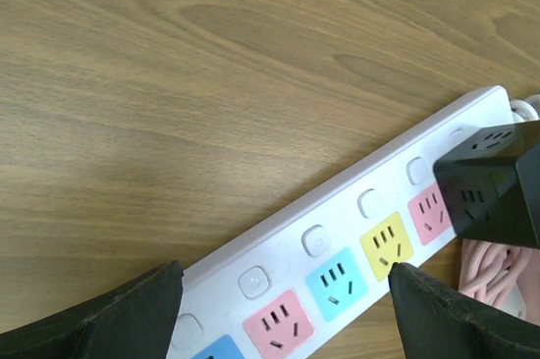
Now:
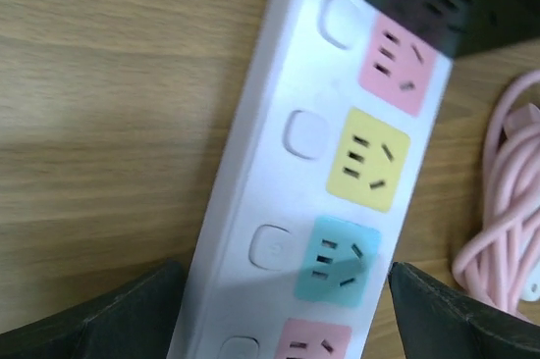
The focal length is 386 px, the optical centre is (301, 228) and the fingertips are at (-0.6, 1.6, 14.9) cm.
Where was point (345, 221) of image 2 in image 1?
[356, 263]
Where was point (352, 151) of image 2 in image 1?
[384, 232]
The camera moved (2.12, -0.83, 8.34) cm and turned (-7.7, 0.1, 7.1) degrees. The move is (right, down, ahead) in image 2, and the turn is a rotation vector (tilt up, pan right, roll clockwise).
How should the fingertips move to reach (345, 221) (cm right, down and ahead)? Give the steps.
Match in image 1: (356, 263)
Lens distortion: too large to triangulate
Depth by eye ≈ 14.8 cm
Right of the camera = (x − centre x) × depth / focal length = (345 − 301) × 14.8 / 386 = 1.7 cm
Down from the camera = (y − centre y) × depth / focal length = (221 − 228) × 14.8 / 386 = -0.3 cm
Offset = (right, down, depth) − fingertips = (1.7, -0.3, 14.8) − (-0.6, 1.6, 14.9) = (2.3, -1.9, -0.1) cm
Between the fingers? maybe
